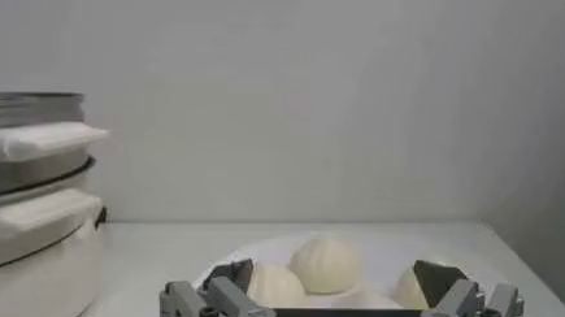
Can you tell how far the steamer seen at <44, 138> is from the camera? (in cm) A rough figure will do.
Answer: Depth: 31 cm.
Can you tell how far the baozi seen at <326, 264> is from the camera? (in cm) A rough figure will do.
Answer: Depth: 43 cm.
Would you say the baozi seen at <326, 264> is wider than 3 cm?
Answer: Yep.
